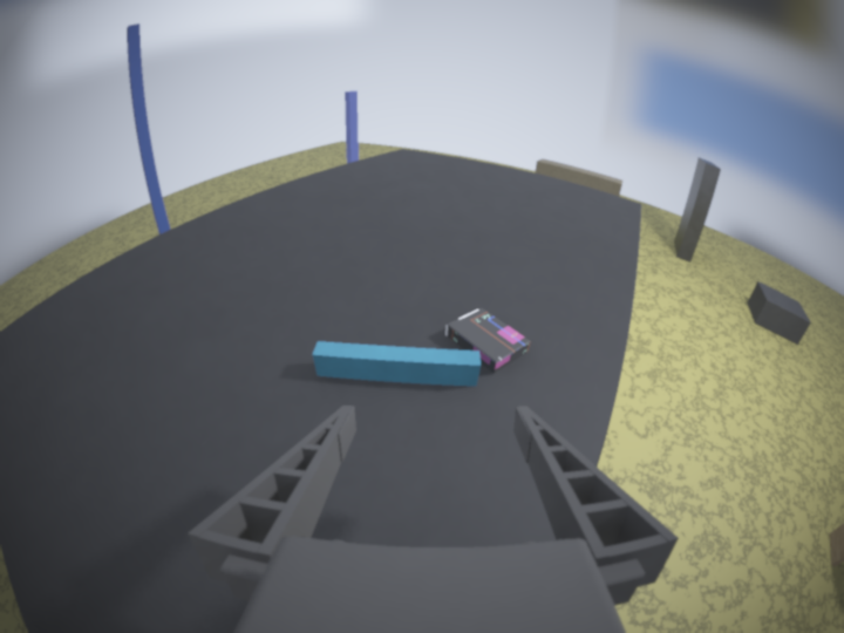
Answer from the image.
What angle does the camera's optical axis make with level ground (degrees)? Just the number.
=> 37
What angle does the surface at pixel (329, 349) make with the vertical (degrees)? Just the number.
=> 89
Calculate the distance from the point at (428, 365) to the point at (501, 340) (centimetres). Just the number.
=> 6.8
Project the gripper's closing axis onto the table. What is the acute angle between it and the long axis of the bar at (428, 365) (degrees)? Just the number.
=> 1
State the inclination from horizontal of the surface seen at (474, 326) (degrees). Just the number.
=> 0
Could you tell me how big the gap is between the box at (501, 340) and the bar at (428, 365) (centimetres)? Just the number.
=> 0.9
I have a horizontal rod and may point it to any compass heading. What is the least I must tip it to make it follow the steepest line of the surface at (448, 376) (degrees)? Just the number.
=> 90
